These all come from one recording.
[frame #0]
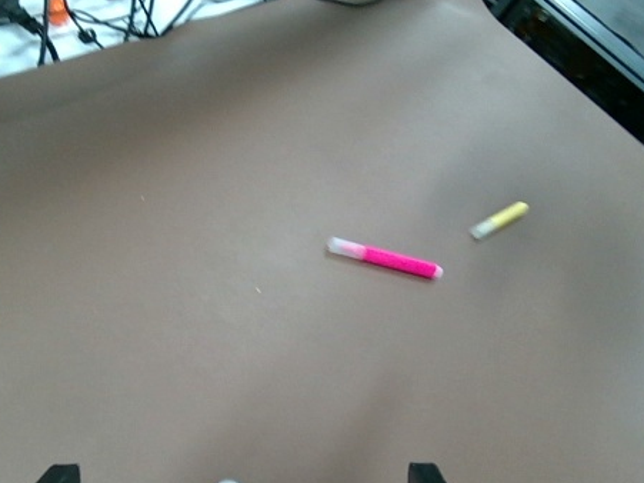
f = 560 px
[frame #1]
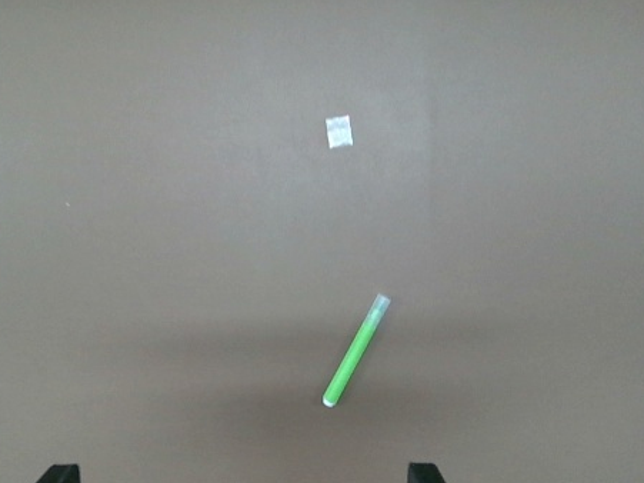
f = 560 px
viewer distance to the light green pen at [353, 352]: 0.578 m.
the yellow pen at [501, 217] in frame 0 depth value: 0.736 m.
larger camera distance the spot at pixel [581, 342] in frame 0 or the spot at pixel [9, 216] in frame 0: The spot at pixel [581, 342] in frame 0.
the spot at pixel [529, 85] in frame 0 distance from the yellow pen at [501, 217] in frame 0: 0.450 m.
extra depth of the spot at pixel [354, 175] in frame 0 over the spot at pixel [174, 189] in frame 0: 0.143 m.
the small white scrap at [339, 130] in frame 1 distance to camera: 0.577 m.
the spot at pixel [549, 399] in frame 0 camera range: 0.579 m.
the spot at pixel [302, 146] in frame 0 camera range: 0.633 m.
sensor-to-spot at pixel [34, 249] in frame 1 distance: 0.589 m.
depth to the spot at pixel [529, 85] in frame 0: 1.071 m.
